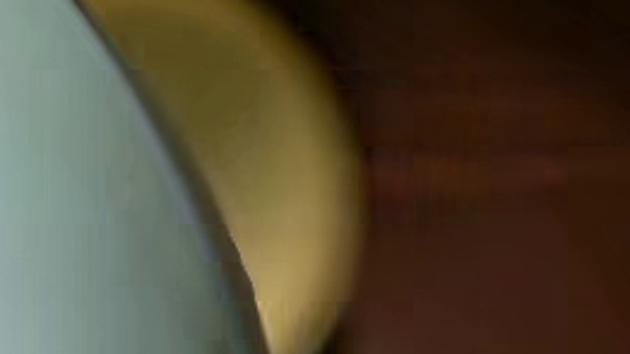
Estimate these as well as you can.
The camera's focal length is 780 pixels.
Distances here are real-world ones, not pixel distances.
distance the spot at pixel [390, 210] to the spot at pixel [508, 232]: 4.7 cm
camera range to the spot at pixel [373, 169]: 32.6 cm
lens-to-spot at pixel [460, 87] distance: 32.8 cm
camera range to the spot at pixel [390, 210]: 32.4 cm
the spot at pixel [501, 150] camera distance: 32.3 cm
the spot at pixel [284, 205] observed depth: 28.3 cm
the spot at pixel [508, 232] distance to camera: 31.9 cm
viewer distance to the spot at pixel [472, 232]: 32.0 cm
